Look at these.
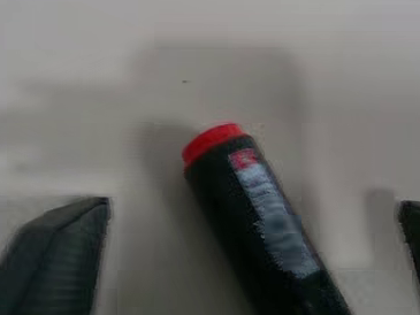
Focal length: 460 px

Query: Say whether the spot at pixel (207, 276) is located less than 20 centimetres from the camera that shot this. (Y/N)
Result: Y.
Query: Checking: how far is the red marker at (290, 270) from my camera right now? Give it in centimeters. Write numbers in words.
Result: Nine centimetres.
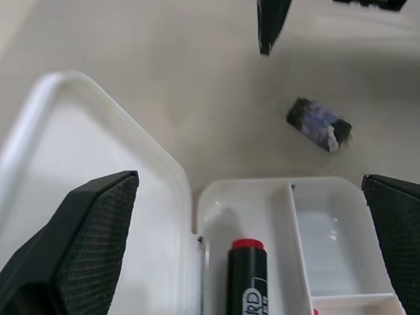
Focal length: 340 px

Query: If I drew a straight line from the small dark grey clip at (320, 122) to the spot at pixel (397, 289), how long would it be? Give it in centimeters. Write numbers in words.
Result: Fourteen centimetres.
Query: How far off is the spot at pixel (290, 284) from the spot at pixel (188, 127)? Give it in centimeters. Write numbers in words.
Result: Eleven centimetres.
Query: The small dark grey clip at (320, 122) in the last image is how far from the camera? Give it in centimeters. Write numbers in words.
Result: Twenty centimetres.
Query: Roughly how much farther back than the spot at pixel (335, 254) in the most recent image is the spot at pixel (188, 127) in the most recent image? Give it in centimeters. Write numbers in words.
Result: Five centimetres.
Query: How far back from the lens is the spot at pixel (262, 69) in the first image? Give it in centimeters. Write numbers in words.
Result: Thirteen centimetres.
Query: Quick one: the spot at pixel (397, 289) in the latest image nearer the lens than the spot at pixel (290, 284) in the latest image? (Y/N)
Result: Y.
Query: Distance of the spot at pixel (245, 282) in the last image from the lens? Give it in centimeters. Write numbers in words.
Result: Fifteen centimetres.
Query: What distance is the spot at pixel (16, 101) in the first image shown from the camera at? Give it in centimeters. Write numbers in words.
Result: Eleven centimetres.
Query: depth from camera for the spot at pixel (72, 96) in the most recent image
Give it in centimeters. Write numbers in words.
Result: Twelve centimetres.
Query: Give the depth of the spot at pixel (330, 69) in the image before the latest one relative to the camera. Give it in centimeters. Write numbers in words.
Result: Thirteen centimetres.
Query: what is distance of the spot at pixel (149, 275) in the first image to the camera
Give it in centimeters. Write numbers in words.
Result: Ten centimetres.
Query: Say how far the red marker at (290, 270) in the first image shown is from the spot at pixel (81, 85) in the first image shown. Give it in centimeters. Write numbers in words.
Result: Seven centimetres.
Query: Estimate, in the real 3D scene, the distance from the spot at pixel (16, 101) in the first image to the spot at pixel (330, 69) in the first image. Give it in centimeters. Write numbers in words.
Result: Eight centimetres.
